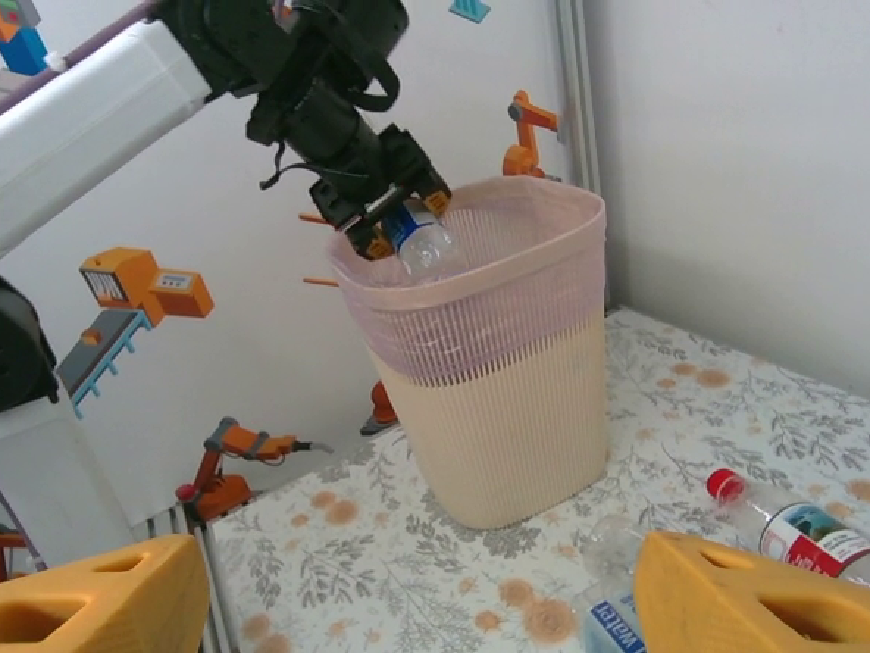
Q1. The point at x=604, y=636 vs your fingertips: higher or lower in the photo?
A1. The point at x=604, y=636 is lower in the photo.

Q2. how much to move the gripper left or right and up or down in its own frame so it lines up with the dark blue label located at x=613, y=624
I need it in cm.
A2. Move the gripper 14.7 cm to the right and 30.3 cm down.

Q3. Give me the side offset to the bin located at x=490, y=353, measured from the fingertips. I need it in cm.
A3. Maybe 5.9 cm to the right.

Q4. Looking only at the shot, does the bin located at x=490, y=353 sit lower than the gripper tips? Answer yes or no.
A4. No.

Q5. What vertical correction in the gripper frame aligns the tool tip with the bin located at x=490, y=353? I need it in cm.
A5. The up/down offset of the bin located at x=490, y=353 from the tool axis, in the tool frame, is 14.2 cm down.

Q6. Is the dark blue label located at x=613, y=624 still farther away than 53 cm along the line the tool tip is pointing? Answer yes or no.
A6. No.

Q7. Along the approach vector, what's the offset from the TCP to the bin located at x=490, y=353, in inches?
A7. The bin located at x=490, y=353 is 14.2 in ahead.

